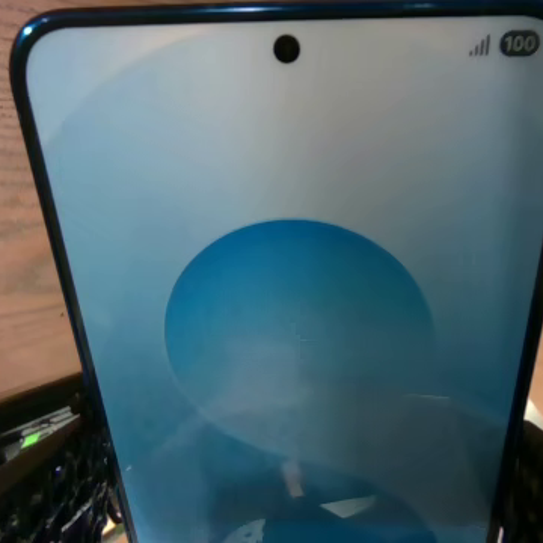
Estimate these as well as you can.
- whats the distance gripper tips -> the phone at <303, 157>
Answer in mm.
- About 57mm.
